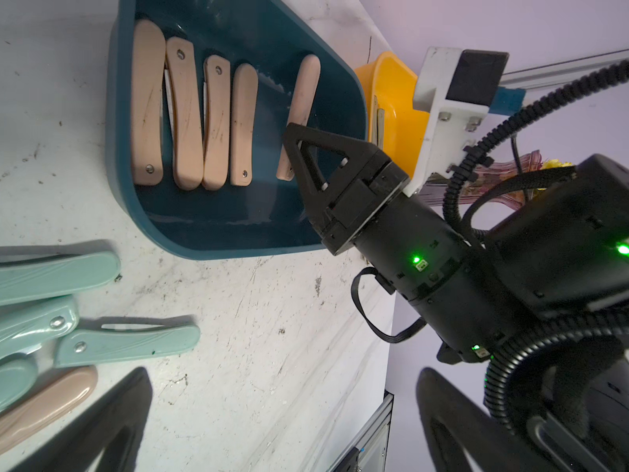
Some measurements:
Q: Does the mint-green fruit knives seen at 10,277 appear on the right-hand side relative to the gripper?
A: no
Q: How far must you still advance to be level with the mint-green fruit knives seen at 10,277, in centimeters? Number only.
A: 5.3
